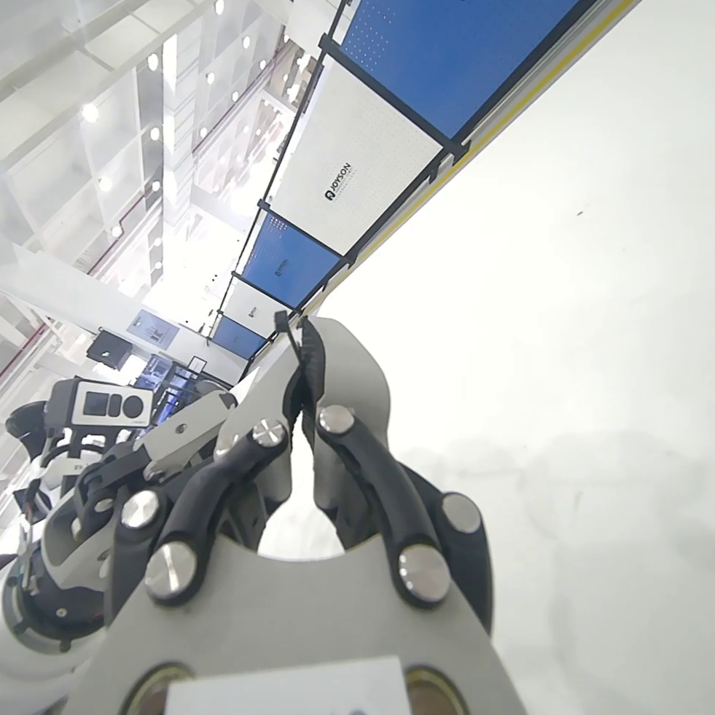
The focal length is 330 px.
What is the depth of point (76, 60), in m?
3.407
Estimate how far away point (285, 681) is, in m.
0.048
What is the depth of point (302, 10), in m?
4.035
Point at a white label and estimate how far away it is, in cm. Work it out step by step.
Pixel: (353, 704)
Endpoints: (166, 702), (408, 702)
Size in pixels = 408 - 166 = 242 px
Physical size: about 3.4 cm
Depth = focal length * physical size / size in pixels = 330 * 3.4 / 242 = 4.6 cm
